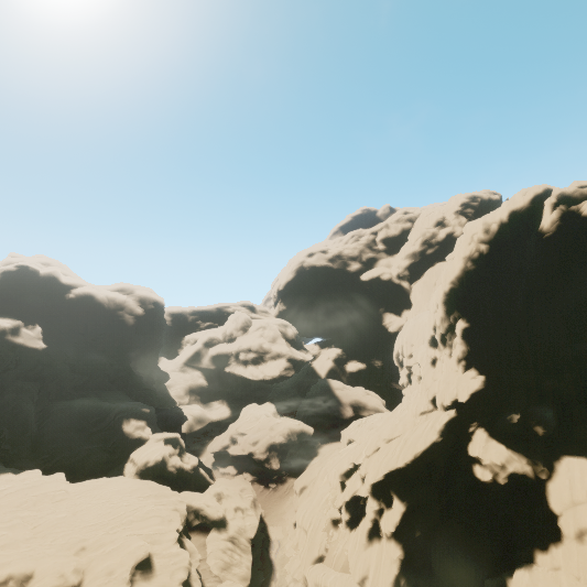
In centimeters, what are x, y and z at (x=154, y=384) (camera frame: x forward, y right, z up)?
(7441, -2783, -1840)

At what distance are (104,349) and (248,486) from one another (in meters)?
37.3

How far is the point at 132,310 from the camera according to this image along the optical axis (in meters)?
76.0

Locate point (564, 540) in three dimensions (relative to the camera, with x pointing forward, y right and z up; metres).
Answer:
(25.34, 19.96, -18.09)

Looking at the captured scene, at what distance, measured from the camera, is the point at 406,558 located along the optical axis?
30.8m

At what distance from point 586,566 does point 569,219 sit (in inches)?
1052

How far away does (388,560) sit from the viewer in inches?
1257

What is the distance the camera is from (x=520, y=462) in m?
29.2

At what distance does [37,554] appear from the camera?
97.1 feet

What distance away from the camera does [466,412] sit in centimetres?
3435

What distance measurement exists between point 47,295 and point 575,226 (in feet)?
264

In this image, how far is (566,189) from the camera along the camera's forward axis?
31.6m

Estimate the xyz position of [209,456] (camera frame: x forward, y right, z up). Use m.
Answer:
(69.97, -15.69, -31.04)

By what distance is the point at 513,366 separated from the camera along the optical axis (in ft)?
115

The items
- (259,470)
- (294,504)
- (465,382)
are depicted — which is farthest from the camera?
(259,470)

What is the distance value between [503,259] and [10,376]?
66635 mm

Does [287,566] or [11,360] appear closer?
[287,566]

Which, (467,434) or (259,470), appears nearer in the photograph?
(467,434)

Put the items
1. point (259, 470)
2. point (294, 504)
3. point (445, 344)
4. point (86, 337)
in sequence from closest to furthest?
1. point (445, 344)
2. point (294, 504)
3. point (259, 470)
4. point (86, 337)

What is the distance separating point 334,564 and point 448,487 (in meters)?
16.0

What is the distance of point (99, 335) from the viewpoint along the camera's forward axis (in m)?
70.9

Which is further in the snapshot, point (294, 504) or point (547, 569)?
point (294, 504)

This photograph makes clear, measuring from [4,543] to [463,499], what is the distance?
1486 inches
